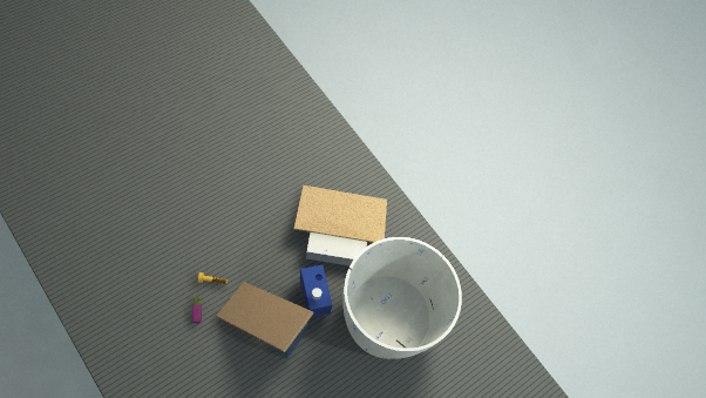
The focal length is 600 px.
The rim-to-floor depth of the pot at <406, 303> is 144 mm.
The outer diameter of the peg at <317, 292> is 17 mm.
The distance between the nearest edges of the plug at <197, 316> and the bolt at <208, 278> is 29 mm.
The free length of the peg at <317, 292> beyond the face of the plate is 18 mm.
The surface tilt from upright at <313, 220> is 71 deg.
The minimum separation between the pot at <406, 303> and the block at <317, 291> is 20 mm.
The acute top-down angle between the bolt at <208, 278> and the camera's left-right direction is 7 deg.
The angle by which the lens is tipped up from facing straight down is 27 deg.
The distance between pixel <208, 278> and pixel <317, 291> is 211 mm.
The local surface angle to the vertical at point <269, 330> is 54 deg.
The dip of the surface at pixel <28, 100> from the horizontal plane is 0 deg.
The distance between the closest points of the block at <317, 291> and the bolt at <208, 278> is 135 mm.
